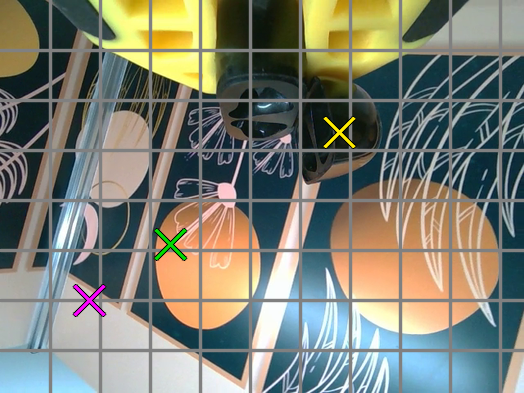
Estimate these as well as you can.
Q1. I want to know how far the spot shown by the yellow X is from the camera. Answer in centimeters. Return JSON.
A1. {"result_cm": 7.0}

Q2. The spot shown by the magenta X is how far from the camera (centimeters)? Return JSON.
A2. {"result_cm": 79.8}

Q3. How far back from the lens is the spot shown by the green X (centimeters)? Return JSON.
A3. {"result_cm": 69.5}

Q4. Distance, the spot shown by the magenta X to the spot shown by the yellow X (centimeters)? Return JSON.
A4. {"result_cm": 89.9}

